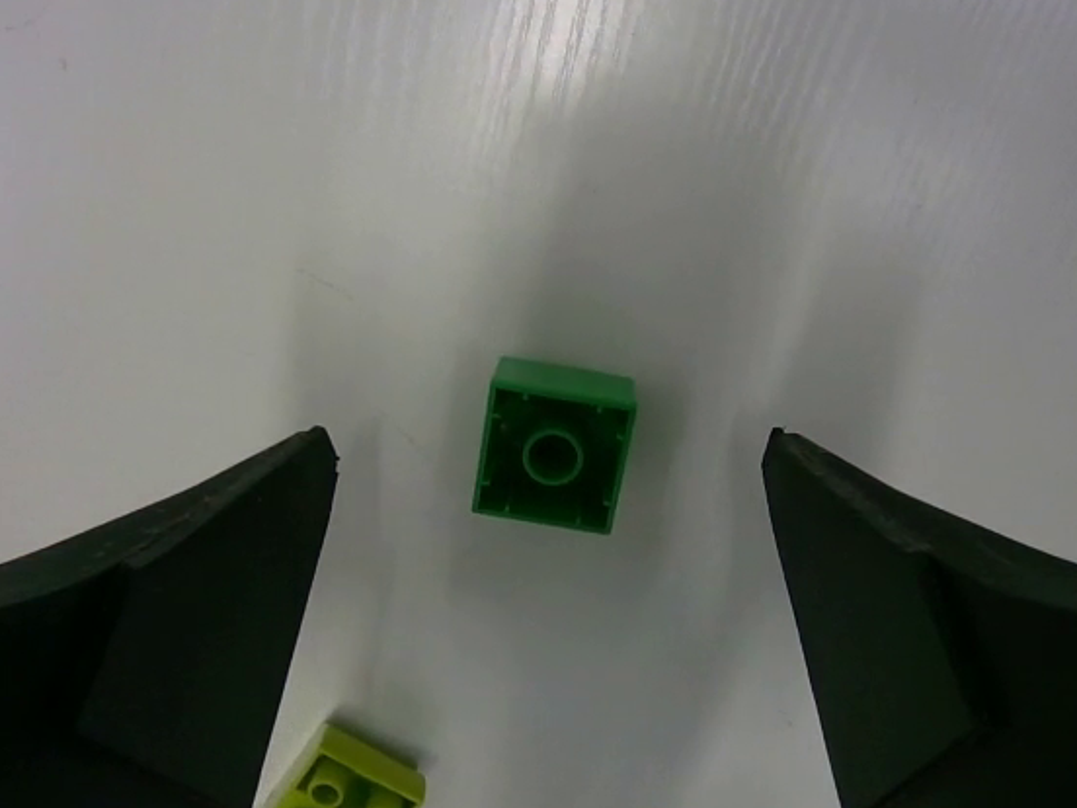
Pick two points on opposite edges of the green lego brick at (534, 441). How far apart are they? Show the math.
Physical size ≈ 3.2 cm
Opposite edges: (484, 433), (625, 457)
Size in pixels = √((625 - 484)² + (457 - 433)²) = 143 px
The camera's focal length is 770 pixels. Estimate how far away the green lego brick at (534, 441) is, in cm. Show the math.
Distance = focal length × physical size / size in pixels = 770 × 3.2 / 143 = 17.2 cm
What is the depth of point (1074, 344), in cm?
17.9
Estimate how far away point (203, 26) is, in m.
0.164
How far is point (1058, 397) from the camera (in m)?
0.183
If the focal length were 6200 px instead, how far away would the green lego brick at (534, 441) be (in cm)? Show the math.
Distance = focal length × physical size / size in pixels = 6200 × 3.2 / 143 = 138.7 cm
